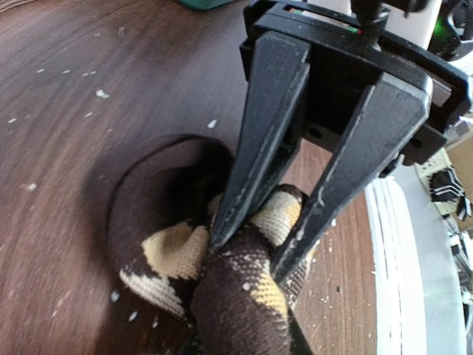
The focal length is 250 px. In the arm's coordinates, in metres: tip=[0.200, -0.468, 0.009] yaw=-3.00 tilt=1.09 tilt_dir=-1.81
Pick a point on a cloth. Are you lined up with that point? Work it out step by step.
Cloth: at (224, 293)
Where the gripper would land if lowered straight down: (229, 312)
Offset right in the image ~ -0.026 m
Offset up in the image ~ 0.005 m
Image right, in the arm's axes = (cos(yaw), sin(yaw)) = (cos(-3.00), sin(-3.00)) = (-0.990, -0.141)
Image up, in the arm's axes = (-sin(yaw), cos(yaw)) = (0.141, -0.990)
Move = offset right * image right + offset up * image up = -0.026 * (-0.990, -0.141) + 0.005 * (0.141, -0.990) = (0.026, -0.001) m
Target = tip + move = (0.200, -0.468) + (0.026, -0.001) = (0.226, -0.469) m
Length of the move = sqrt(0.026**2 + (-0.001)**2) = 0.026 m
Lined up (within 0.02 m)? 0.026 >= 0.02, so no
